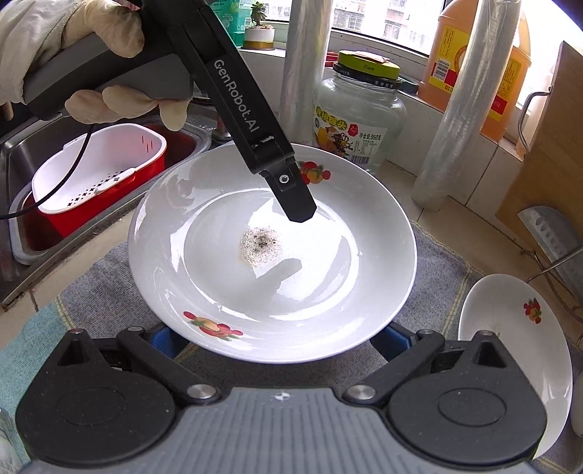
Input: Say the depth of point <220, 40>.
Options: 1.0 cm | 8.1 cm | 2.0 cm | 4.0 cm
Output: 8.1 cm
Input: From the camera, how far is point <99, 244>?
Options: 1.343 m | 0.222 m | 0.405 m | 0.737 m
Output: 0.222 m
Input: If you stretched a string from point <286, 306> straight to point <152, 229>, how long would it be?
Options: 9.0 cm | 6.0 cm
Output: 9.0 cm
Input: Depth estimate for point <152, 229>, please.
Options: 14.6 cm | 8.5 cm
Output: 14.6 cm
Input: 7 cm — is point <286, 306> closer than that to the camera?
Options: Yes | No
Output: No
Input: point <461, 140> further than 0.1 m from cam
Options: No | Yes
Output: Yes
